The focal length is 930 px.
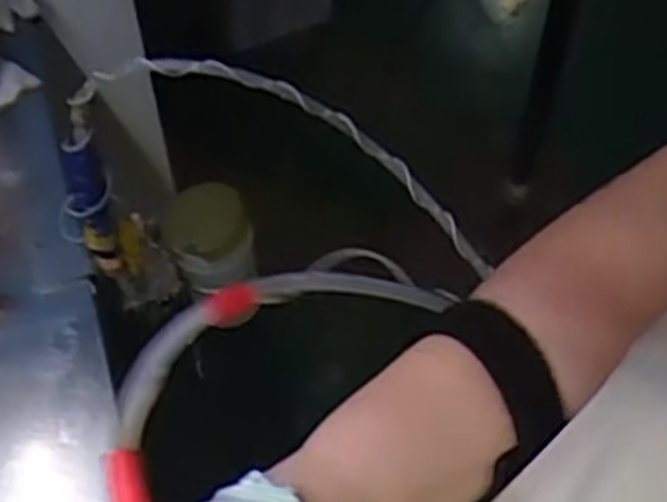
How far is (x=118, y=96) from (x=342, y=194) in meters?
0.51

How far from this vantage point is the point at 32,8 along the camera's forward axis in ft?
2.88

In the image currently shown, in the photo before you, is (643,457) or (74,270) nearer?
(643,457)

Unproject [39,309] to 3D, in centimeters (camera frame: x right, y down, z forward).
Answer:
(-22.4, 4.4, 70.3)

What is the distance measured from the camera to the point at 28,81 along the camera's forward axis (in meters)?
0.82

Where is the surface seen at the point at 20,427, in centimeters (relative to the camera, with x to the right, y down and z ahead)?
(-22.1, 12.4, 64.7)

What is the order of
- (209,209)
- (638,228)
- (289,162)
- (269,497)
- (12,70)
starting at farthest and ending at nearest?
1. (209,209)
2. (12,70)
3. (289,162)
4. (638,228)
5. (269,497)

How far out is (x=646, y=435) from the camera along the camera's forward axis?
0.24 m

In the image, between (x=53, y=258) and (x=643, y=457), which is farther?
(x=53, y=258)

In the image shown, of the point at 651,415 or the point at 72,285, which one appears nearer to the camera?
the point at 651,415

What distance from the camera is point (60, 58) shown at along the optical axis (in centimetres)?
96.6

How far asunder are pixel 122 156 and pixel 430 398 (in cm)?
86.5

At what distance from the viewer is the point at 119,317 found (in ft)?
2.52

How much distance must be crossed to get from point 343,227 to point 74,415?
231mm

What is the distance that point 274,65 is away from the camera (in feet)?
6.48

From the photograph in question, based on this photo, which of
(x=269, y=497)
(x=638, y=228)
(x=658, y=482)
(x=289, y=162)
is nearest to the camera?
(x=658, y=482)

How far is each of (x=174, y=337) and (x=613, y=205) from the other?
17.6 centimetres

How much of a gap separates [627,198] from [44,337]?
0.47 meters

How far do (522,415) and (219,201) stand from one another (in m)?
0.78

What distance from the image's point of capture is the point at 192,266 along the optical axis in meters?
0.78

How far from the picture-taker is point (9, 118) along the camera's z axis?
80.6cm

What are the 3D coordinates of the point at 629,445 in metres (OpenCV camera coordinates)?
(0.078, 0.051, 0.245)

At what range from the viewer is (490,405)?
310 mm
